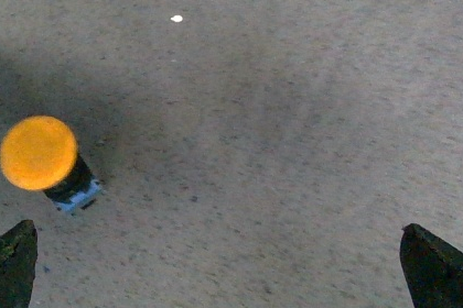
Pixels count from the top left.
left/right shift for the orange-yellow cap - 77 mm left
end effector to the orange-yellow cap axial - 105 mm
